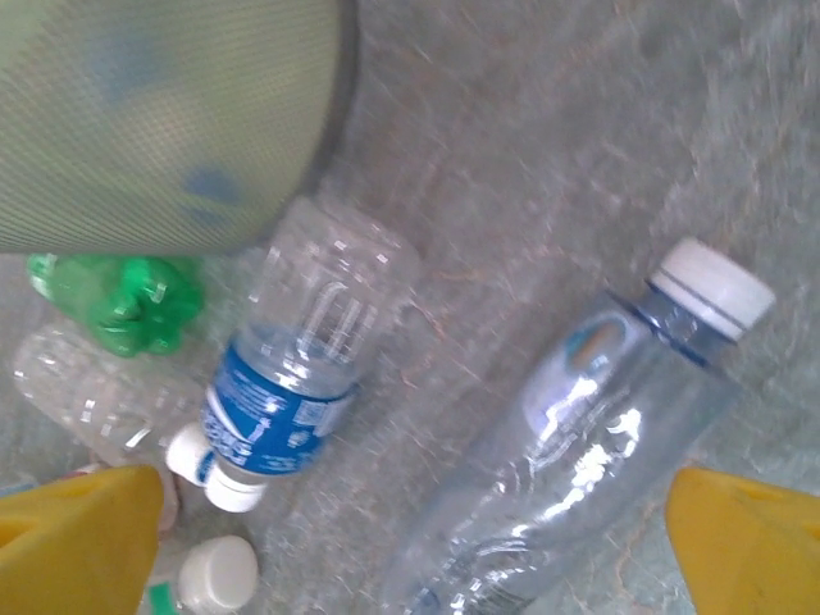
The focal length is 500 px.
Estimate how far from the lens the green bottle at (135, 304) is. Reply in plain English. Looks like 28.4 cm.
teleop check: sideways distance from claw to the green bottle at (135, 304)? Reply in plain English. About 16.0 cm left.
You're trying to reach the blue label at (265, 428). Move left or right? Reply in plain English. It's left for the blue label at (265, 428).
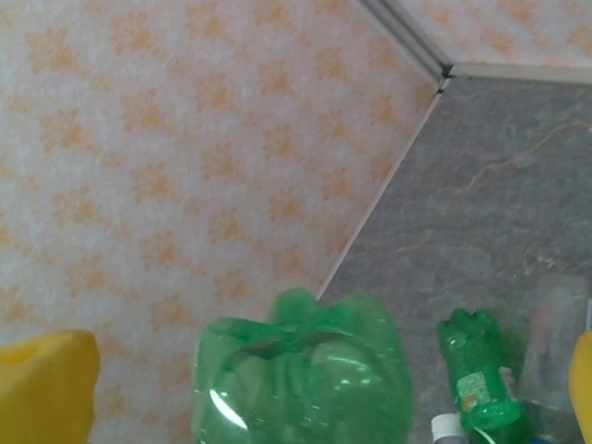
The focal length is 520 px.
Estimate how far from the lens the white cap at (446, 424) is. Reply in plain English. Looks like 47.7 cm.
teleop check: sideways distance from claw to the white cap at (446, 424)? Reply in plain English. About 10.2 cm right.
You're trying to reach the green bottle at (494, 418). Move left or right? Reply in plain English. It's right for the green bottle at (494, 418).
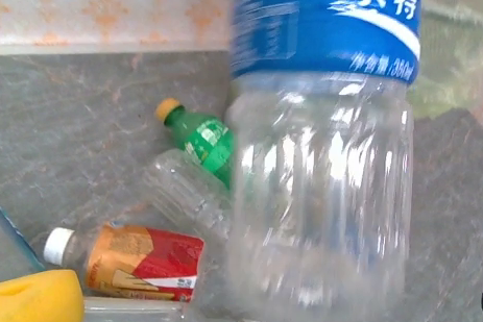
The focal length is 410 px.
Estimate how far from the lens the blue-labelled bottle at (324, 59) is. Reply in plain English. Looks like 11.1 cm.
teleop check: sideways distance from claw to the green bottle at (201, 134)? Reply in plain English. About 8.5 cm left.
You're trying to reach the blue-labelled bottle at (324, 59). Move left or right? Reply in plain English. It's right for the blue-labelled bottle at (324, 59).
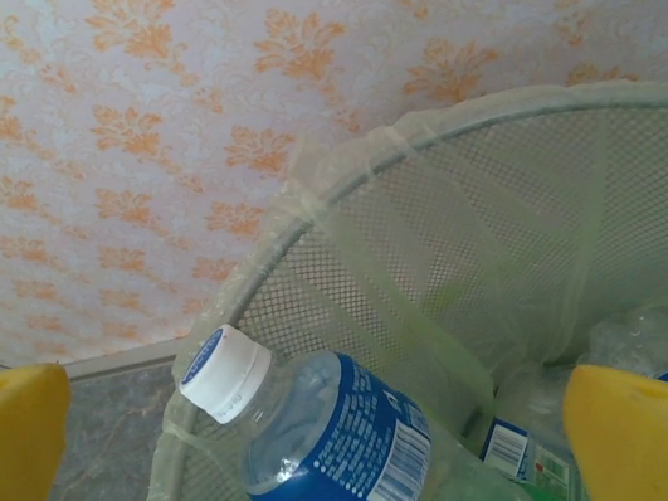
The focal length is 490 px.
Estimate how far from the lens the blue-labelled bottle at (330, 439) is. Reply in plain English. Looks like 17.2 cm.
teleop check: sideways distance from claw to the white cap at (227, 374)? Reply in plain English. About 3.2 cm left.
You're trying to reach the bin at (450, 248). Move left or right? Reply in plain English. It's right for the bin at (450, 248).
